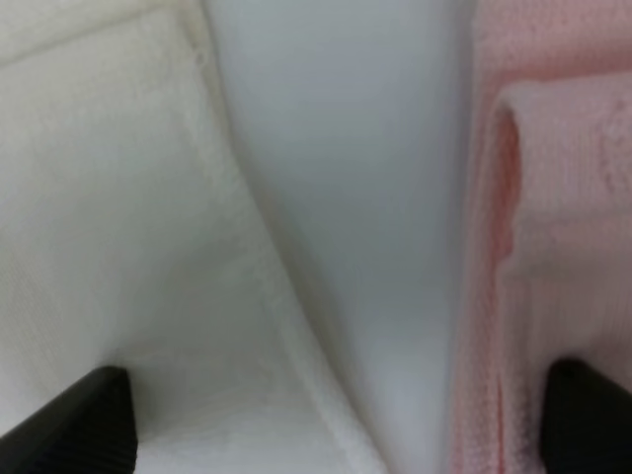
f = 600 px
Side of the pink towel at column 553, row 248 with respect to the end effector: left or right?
Right.
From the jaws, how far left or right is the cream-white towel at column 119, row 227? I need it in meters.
Left 0.041 m.
